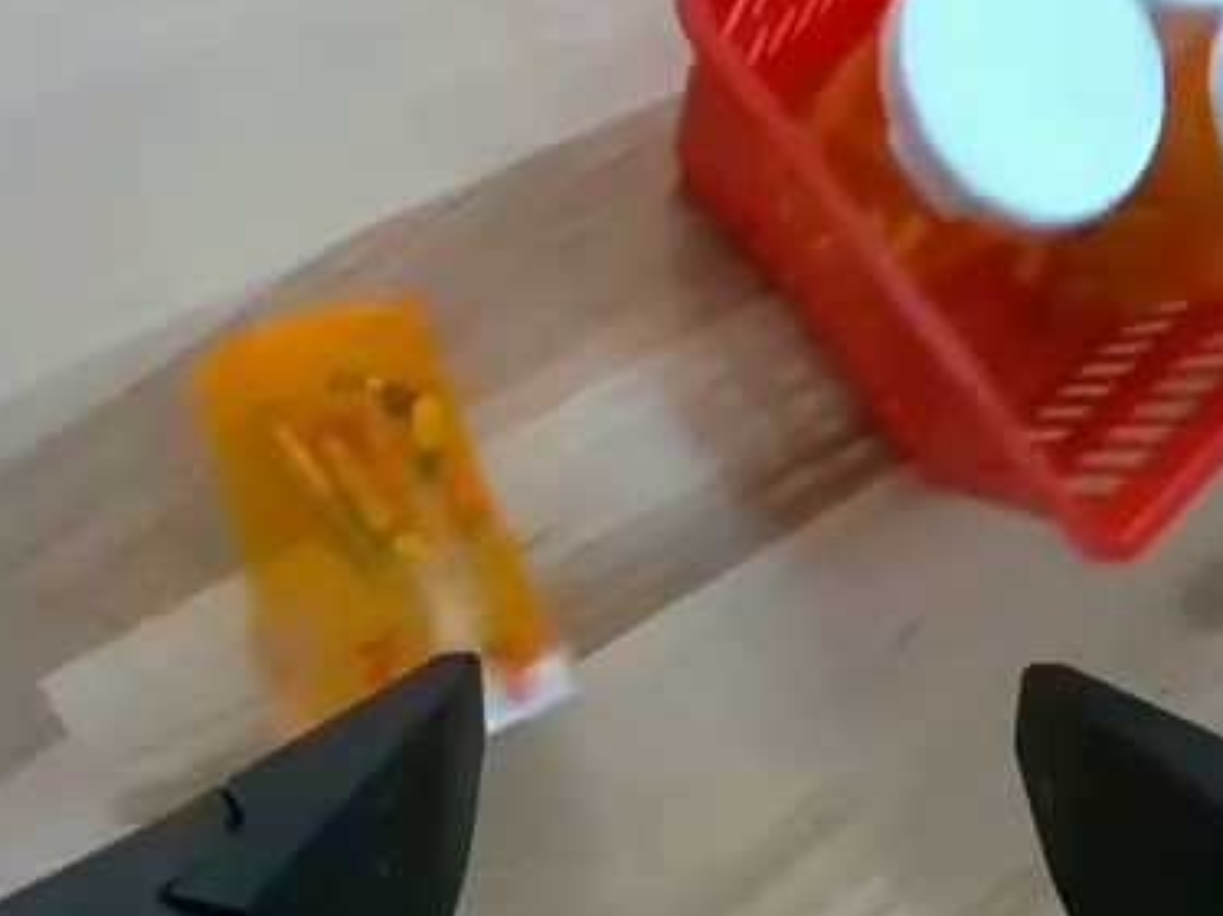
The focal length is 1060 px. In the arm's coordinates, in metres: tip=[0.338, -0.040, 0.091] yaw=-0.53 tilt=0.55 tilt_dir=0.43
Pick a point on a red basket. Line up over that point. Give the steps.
Red basket: at (1080, 423)
Where the gripper would land: (573, 685)
Gap right in the image ≈ 0.093 m
Gap up in the image ≈ 0.049 m
Image right, in the arm's axes = (cos(yaw), sin(yaw)) = (cos(-0.53), sin(-0.53)) = (0.863, -0.506)
Image up, in the arm's axes = (-sin(yaw), cos(yaw)) = (0.506, 0.863)
Move = gap right · image right + gap up · image up = 0.093 · (0.863, -0.506) + 0.049 · (0.506, 0.863) = (0.105, -0.005) m
Goal = tip + move = (0.338, -0.040) + (0.105, -0.005) = (0.443, -0.045) m
Length of the move = √(0.105² + (-0.005)²) = 0.105 m
Lined up before the move (within 0.02 m)? 0.105 ≥ 0.02, so no
